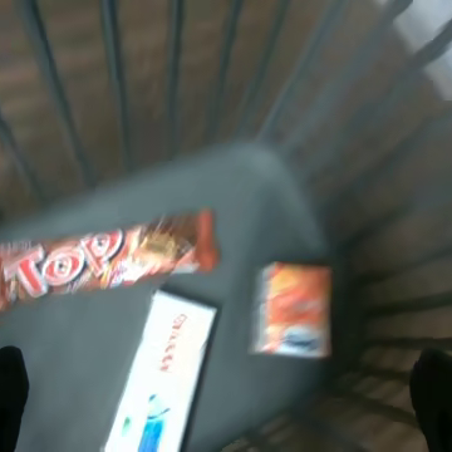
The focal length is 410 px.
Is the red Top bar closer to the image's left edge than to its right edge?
yes
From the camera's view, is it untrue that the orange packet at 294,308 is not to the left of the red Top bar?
no
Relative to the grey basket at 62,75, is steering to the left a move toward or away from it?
toward
